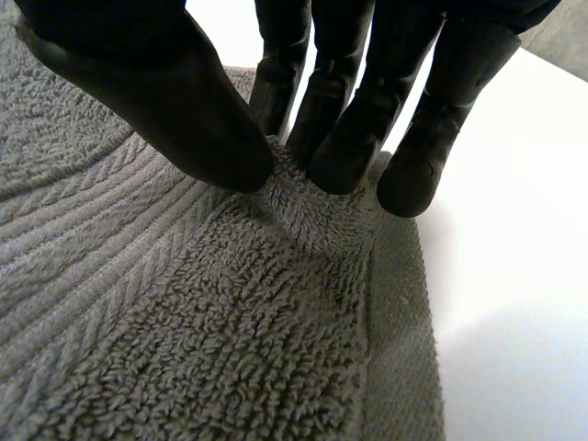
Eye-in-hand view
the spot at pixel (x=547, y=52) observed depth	0.47 meters
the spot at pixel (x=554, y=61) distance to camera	0.47 meters
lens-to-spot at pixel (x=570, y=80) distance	0.42 meters
